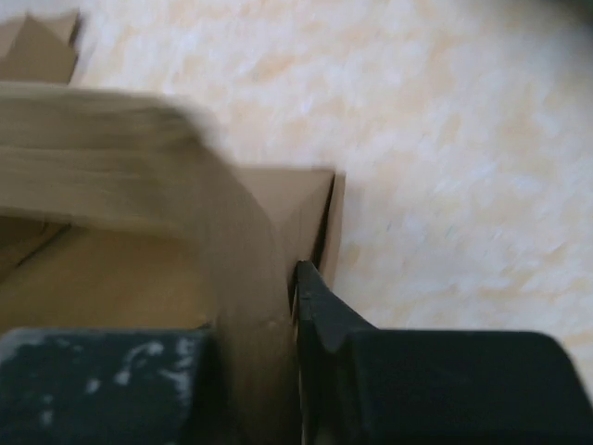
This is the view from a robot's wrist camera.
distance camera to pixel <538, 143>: 280 millimetres
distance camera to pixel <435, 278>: 264 millimetres
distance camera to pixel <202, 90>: 371 millimetres
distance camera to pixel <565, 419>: 29 millimetres
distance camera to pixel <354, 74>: 338 millimetres
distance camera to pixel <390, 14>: 352 millimetres
